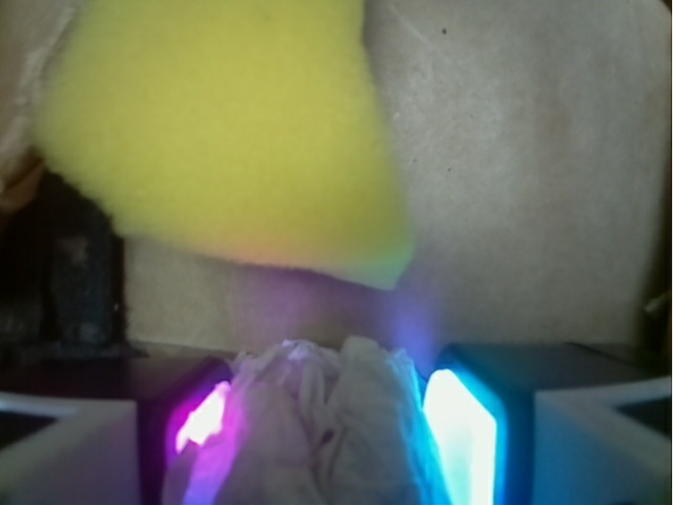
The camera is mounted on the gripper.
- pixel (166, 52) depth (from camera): 0.033 m
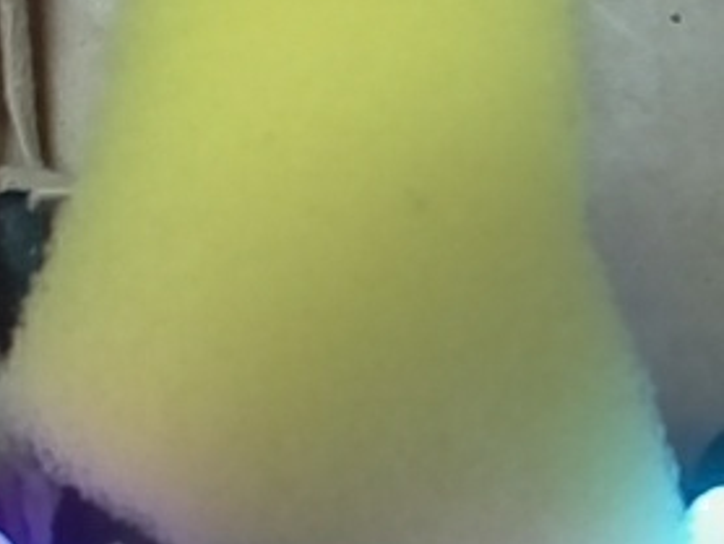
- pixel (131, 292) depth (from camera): 0.050 m
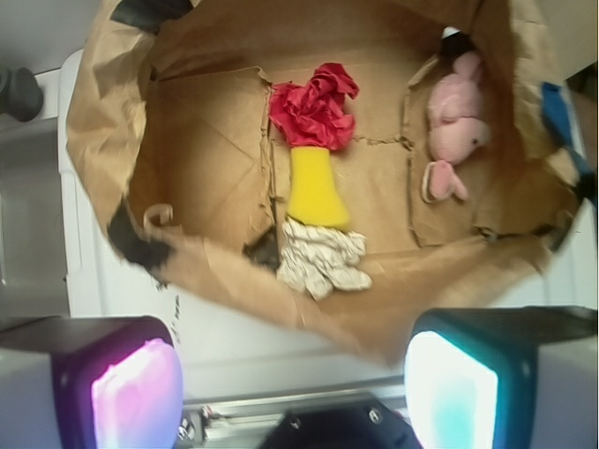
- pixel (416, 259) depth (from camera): 0.227 m
